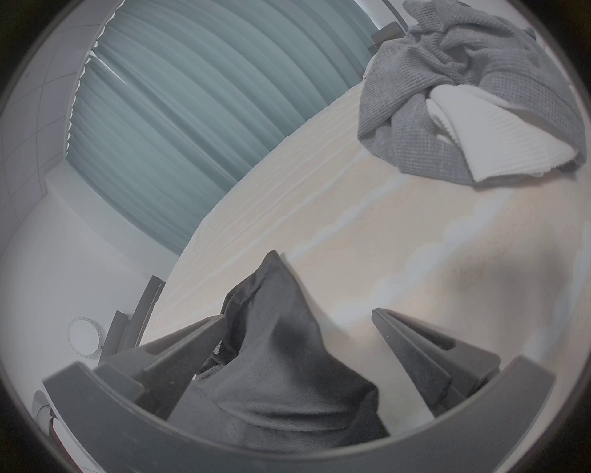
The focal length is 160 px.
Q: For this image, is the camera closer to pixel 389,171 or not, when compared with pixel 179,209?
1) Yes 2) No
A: 1)
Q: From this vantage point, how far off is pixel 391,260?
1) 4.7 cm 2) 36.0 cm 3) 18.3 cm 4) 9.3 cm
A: 4)
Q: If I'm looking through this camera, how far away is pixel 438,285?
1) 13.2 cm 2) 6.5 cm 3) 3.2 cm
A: 2)
